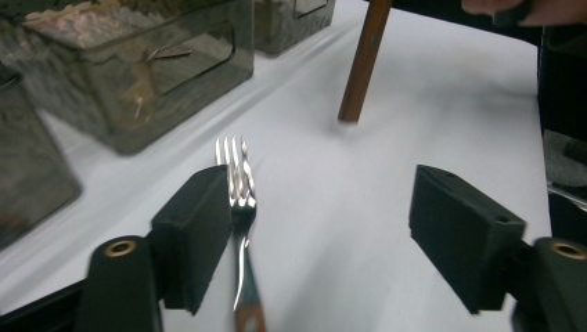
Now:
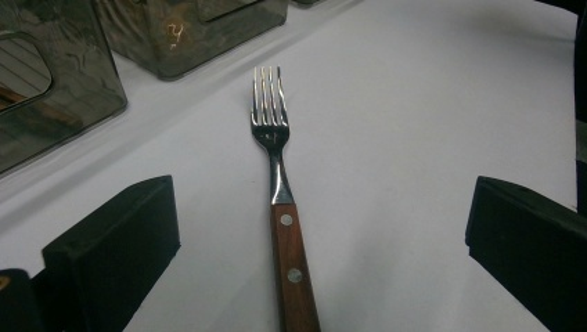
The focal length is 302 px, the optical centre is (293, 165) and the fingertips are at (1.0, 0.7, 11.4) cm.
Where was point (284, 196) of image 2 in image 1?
[249, 292]
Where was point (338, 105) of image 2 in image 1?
[307, 171]
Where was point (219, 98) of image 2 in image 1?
[184, 171]
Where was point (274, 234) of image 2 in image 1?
out of view
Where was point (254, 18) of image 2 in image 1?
[218, 78]
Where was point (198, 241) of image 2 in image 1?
out of view
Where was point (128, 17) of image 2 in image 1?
[79, 98]
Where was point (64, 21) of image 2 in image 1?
out of view
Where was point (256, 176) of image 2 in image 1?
[221, 268]
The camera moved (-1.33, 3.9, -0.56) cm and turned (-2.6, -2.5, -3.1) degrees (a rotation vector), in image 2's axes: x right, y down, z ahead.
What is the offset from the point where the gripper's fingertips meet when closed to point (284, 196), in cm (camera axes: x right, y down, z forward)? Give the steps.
Same point in image 1: (249, 292)
Lens distortion: small
Corrected for the turn = (249, 292) rotated by (2.6, 2.5, 3.1) degrees = (257, 273)
Shift in y = 273 − 196 = 77 px
Pixels from centre = 273 − 165 = 108 px
Depth = (focal length × move down − pixels from centre × move ahead) ÷ shift = (302 × 3.9 − 108 × (-0.56)) ÷ 77 = (1177.8 − (-60.48)) ÷ 77 = 1238.28 ÷ 77 = 16.1 cm
Right of the camera = (x − centre x) × depth ÷ focal length = (284 − 293) × 16.1 ÷ 302 = -0.5 cm
Down from the camera = (y − centre y) × depth ÷ focal length = (196 − 165) × 16.1 ÷ 302 = 1.7 cm
Offset = (right, down, depth) − fingertips = (-0.5, 1.7, 16.1) − (1.0, 0.7, 11.4) = (-1.5, 1.0, 4.7) cm
If I closed now, would that point be between the fingertips? no
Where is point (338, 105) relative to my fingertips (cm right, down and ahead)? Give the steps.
Same point in image 1: (307, 171)
Lens distortion: small
Corrected for the turn = (307, 171) rotated by (2.6, 2.5, 3.1) degrees = (320, 158)
Shift in y = 158 − 105 = 53 px
Pixels from centre = 158 − 165 = -7 px
Depth = (focal length × move down − pixels from centre × move ahead) ÷ shift = (302 × 3.9 − (-7) × (-0.56)) ÷ 53 = (1177.8 − 3.92) ÷ 53 = 1173.88 ÷ 53 = 22.1 cm
Right of the camera = (x − centre x) × depth ÷ focal length = (338 − 293) × 22.1 ÷ 302 = 3.3 cm
Down from the camera = (y − centre y) × depth ÷ focal length = (105 − 165) × 22.1 ÷ 302 = -4.4 cm
Offset = (right, down, depth) − fingertips = (3.3, -4.4, 22.1) − (1.0, 0.7, 11.4) = (2.3, -5.1, 10.7) cm
If I closed now, would that point be between the fingertips? no
